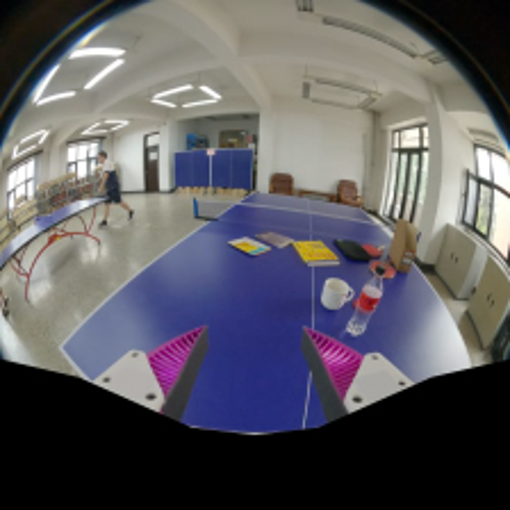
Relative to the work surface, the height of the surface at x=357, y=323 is 0.050 meters.
